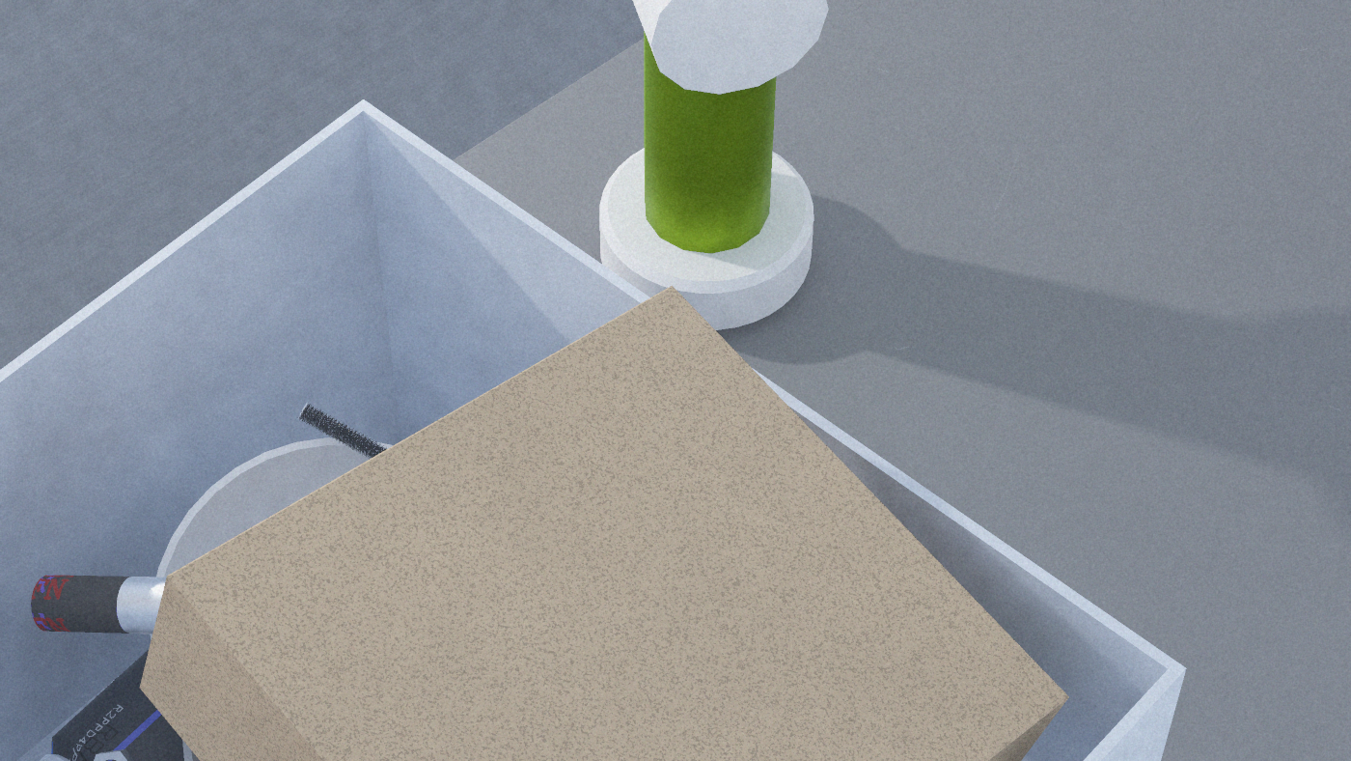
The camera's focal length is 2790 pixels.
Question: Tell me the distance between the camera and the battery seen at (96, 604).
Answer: ~40.4 inches.

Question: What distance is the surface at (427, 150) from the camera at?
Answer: ~43.2 inches.

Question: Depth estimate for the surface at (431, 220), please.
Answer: ~44.4 inches.

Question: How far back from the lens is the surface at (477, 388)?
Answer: ~46.9 inches.

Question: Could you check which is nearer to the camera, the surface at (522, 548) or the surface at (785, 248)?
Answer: The surface at (522, 548).

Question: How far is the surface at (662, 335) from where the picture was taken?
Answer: ~38.9 inches.

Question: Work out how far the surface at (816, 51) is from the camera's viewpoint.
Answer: ~56.8 inches.

